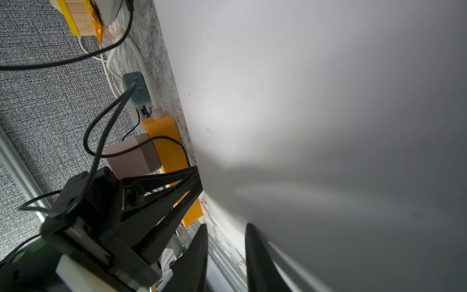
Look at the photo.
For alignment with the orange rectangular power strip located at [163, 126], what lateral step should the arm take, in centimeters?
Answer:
Left 7.9 cm
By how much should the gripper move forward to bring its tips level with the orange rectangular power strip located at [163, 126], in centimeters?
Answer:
11.9 cm
